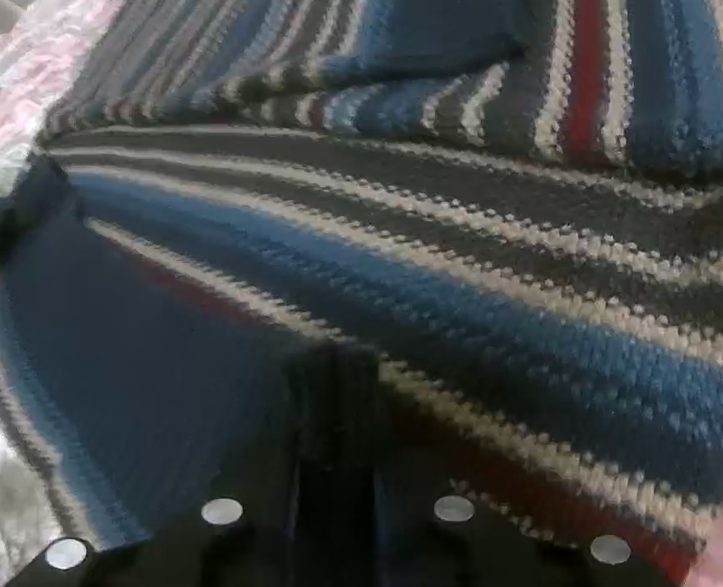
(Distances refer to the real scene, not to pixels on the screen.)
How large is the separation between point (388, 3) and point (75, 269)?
0.22 metres

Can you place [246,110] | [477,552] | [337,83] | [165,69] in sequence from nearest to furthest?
[477,552]
[337,83]
[246,110]
[165,69]

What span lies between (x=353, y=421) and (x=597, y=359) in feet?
0.20

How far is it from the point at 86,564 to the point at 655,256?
140mm

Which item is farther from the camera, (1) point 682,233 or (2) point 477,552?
(1) point 682,233

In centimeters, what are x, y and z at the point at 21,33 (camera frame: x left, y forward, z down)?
(56.0, 62.7, -43.2)

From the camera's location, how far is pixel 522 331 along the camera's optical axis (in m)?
0.13

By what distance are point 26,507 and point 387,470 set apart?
231 millimetres

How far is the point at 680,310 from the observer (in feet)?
0.35

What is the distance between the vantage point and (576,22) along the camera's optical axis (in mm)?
165

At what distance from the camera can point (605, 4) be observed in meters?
0.16

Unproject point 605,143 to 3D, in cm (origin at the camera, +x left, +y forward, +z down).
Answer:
(-7.4, 13.6, -4.4)

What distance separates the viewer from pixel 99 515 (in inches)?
6.91

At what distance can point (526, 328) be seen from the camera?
13.2 centimetres

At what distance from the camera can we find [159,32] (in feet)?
1.16

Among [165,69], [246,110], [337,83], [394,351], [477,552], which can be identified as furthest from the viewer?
[165,69]

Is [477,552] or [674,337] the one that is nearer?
[477,552]

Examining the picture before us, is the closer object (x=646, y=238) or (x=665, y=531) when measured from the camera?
(x=665, y=531)

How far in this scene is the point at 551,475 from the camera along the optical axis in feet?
0.36

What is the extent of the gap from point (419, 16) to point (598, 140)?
12.0 centimetres

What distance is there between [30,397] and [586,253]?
0.27m

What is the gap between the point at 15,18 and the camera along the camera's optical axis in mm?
982

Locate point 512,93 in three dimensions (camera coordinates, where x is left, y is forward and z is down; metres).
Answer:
(-0.055, 0.167, -0.071)
